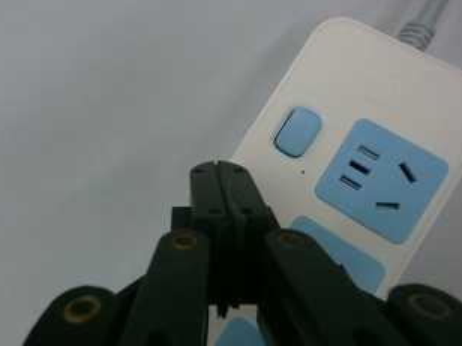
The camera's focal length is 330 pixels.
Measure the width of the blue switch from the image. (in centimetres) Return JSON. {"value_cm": 1.2}
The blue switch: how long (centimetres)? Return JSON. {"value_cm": 1.9}
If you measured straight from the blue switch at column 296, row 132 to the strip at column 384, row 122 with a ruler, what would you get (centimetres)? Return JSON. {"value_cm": 3.2}
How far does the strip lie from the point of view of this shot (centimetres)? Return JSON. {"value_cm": 11.8}
